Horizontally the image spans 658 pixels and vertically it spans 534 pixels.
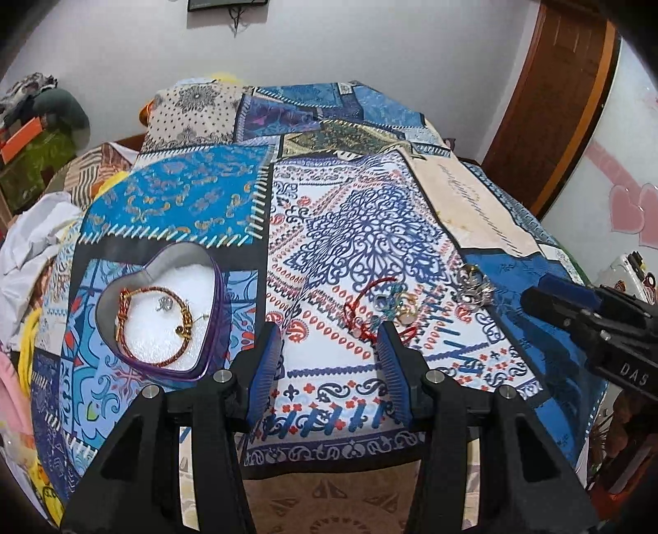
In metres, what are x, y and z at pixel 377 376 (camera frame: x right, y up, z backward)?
(0.023, -0.054, -0.112)

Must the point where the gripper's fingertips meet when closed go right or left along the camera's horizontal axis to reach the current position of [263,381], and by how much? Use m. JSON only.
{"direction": "left", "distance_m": 0.024}

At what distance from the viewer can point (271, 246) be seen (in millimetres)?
216

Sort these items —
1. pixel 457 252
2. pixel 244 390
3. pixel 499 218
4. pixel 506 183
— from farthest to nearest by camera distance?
1. pixel 506 183
2. pixel 499 218
3. pixel 457 252
4. pixel 244 390

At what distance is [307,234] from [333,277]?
8.2cm

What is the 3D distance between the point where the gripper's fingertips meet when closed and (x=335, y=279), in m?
0.037

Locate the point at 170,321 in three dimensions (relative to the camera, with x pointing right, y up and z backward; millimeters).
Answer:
(-100, -36, -134)

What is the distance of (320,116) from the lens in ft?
1.862

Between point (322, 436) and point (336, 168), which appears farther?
point (336, 168)

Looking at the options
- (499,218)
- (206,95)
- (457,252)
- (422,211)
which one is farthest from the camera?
(206,95)

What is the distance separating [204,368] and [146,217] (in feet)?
0.560

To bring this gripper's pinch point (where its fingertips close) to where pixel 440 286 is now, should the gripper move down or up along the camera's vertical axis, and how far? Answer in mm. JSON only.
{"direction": "up", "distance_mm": 20}

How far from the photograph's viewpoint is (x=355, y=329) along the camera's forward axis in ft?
0.442

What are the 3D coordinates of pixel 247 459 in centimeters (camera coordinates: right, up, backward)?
(-3.8, -9.1, -8.7)

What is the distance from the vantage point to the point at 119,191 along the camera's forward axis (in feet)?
0.666

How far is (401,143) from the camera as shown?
0.380m

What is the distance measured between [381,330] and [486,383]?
66 mm

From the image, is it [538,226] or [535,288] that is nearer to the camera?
[535,288]

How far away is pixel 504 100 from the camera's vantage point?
1.358 metres

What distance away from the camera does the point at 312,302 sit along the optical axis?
0.147 metres

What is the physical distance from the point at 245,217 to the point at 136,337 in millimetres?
150

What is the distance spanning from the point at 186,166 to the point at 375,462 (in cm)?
34.4

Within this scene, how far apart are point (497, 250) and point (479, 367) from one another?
13.0 centimetres

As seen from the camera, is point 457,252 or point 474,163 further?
point 474,163

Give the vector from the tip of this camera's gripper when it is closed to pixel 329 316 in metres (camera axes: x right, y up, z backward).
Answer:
(0.000, 0.006, -0.010)

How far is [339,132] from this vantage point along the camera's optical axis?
420mm

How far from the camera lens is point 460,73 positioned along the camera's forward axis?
119.4cm
